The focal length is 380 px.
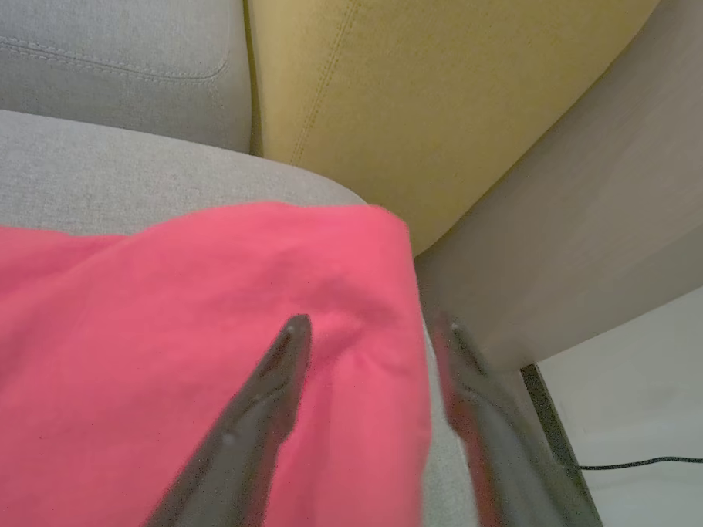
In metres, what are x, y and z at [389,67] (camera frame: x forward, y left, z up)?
(0.348, -0.034, 0.173)

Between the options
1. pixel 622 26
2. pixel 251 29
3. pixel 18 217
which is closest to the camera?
pixel 18 217

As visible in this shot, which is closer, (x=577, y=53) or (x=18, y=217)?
(x=18, y=217)

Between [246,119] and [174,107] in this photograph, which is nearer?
[174,107]

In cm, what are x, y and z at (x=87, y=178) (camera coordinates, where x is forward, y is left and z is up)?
(25.0, 16.8, 5.4)

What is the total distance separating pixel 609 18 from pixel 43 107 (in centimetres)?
50.8

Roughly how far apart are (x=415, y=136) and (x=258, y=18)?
0.255 m

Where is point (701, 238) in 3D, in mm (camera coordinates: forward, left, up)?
(374, -363, 27)

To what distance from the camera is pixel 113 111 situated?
36.1 centimetres

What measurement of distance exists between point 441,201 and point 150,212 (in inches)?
14.54

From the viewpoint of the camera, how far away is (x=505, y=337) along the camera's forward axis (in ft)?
1.918

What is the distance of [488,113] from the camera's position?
409 millimetres

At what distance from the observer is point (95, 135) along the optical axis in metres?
0.286

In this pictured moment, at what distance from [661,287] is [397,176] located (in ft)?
1.250

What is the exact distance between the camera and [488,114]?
0.409 meters

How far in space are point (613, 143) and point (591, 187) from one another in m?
0.050

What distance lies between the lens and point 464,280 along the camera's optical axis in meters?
0.632

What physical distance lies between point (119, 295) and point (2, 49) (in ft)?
0.977

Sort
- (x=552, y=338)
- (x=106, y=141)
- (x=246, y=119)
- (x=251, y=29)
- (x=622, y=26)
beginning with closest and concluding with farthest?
1. (x=106, y=141)
2. (x=622, y=26)
3. (x=246, y=119)
4. (x=251, y=29)
5. (x=552, y=338)

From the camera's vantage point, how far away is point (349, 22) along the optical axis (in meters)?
0.330

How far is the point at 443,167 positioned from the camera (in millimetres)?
464

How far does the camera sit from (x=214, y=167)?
1.029 ft

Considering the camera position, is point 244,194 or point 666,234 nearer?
point 244,194
